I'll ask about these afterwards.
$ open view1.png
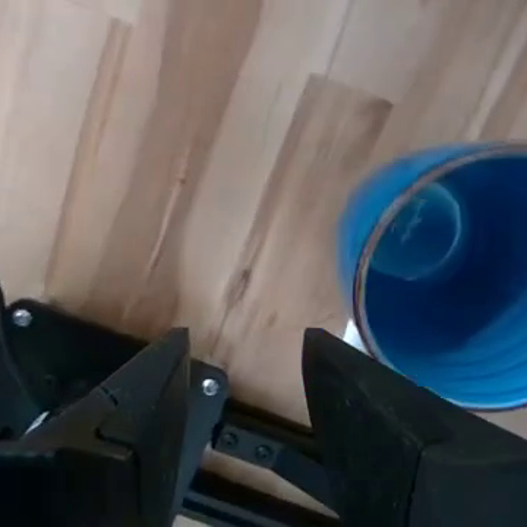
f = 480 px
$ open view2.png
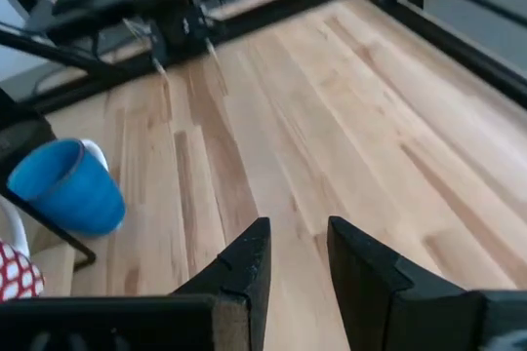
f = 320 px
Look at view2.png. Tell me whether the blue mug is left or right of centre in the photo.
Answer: left
